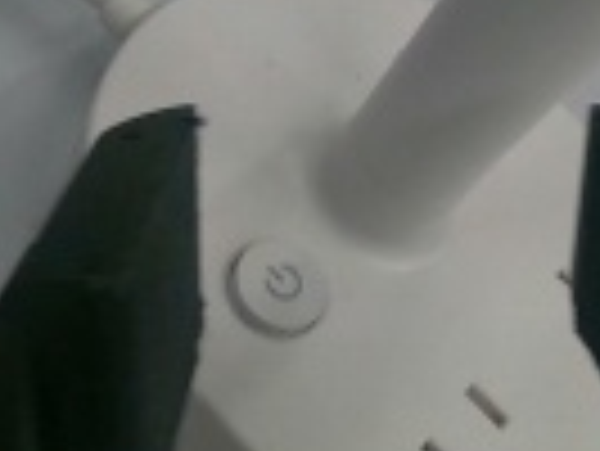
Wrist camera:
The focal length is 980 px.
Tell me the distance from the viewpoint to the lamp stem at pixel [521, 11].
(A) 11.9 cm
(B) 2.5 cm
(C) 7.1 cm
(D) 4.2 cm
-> (A) 11.9 cm
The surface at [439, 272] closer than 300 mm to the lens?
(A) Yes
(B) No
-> (A) Yes
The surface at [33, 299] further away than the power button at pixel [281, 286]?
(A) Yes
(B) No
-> (B) No
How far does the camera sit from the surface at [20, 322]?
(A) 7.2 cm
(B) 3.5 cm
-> (A) 7.2 cm
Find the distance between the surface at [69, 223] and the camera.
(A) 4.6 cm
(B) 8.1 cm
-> (B) 8.1 cm
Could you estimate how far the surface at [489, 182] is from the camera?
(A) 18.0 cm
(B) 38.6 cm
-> (A) 18.0 cm
